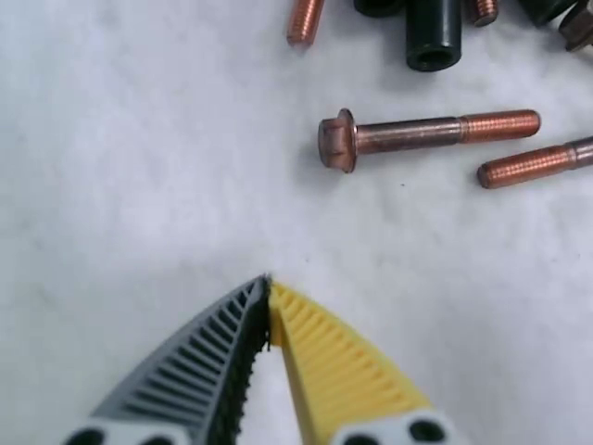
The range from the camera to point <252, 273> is 5.5 in.
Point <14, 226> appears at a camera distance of 5.5 in.
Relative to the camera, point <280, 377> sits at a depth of 5.4 in.
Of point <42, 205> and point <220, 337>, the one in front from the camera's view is point <220, 337>.
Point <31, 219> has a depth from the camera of 5.5 in.
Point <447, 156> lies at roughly 5.7 in from the camera.
